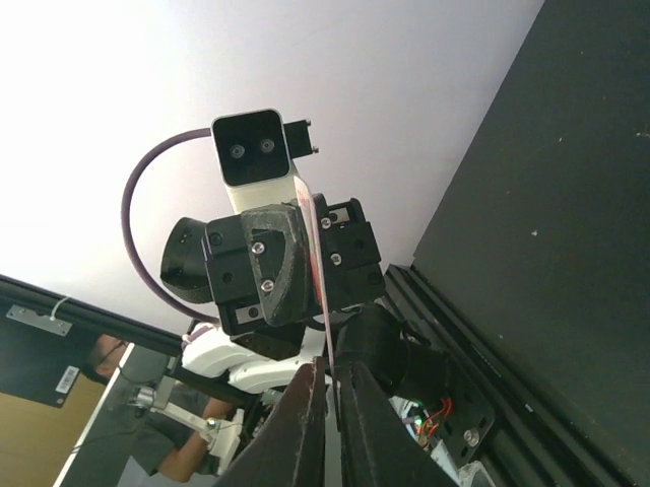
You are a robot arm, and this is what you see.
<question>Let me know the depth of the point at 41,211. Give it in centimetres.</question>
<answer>65.6 cm</answer>
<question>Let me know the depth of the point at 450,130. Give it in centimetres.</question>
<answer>69.5 cm</answer>
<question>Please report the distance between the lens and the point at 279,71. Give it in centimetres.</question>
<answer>64.1 cm</answer>
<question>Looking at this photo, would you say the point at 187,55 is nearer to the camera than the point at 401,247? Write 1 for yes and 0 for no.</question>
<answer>1</answer>
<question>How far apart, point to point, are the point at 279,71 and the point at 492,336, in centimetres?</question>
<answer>50.3 cm</answer>
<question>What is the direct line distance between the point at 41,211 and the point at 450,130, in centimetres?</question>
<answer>71.0 cm</answer>
